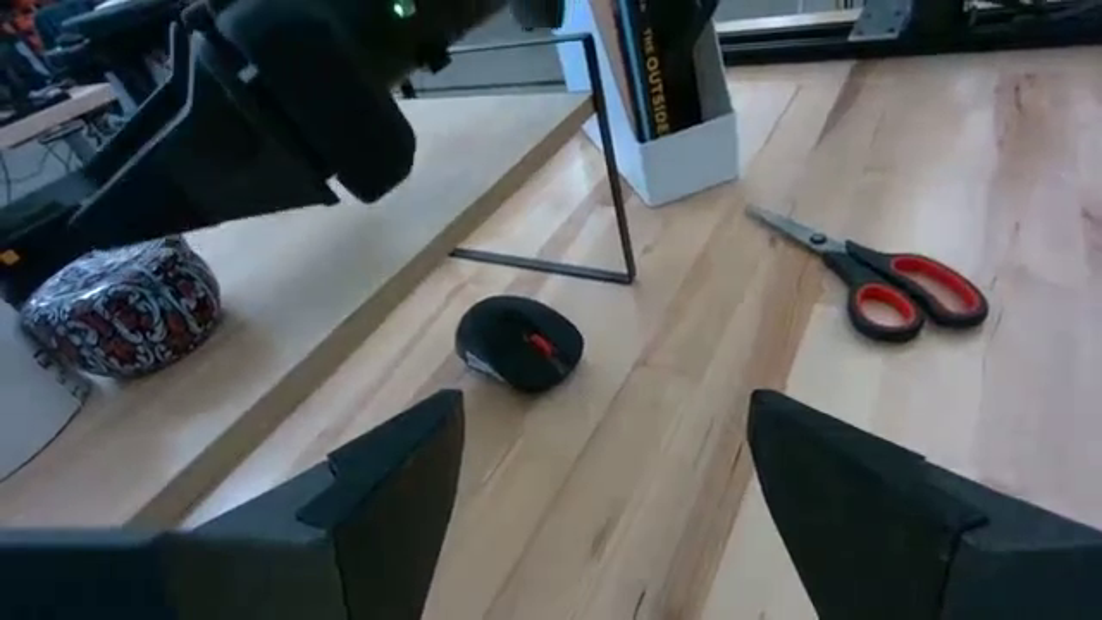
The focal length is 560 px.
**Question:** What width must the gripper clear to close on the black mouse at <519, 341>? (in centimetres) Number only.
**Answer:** 6.2

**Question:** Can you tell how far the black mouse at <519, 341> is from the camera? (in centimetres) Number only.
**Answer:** 37.1

